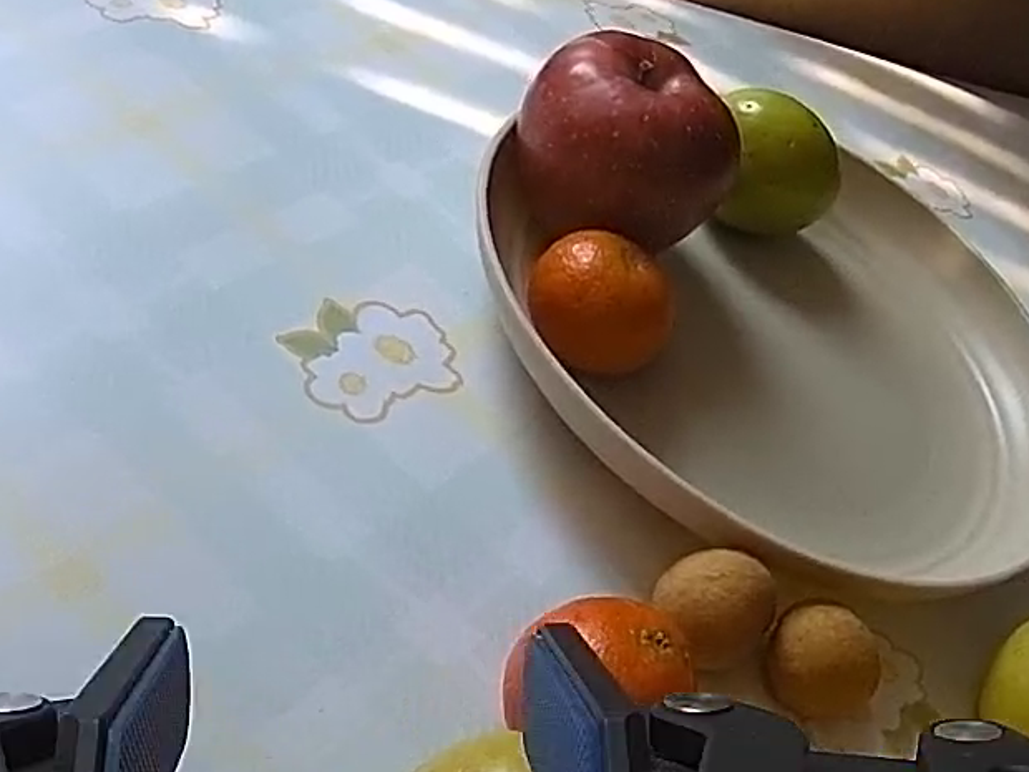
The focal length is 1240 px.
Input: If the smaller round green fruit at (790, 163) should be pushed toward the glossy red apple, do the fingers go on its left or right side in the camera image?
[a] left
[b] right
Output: b
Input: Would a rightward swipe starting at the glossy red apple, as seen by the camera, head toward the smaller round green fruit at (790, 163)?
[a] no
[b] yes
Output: b
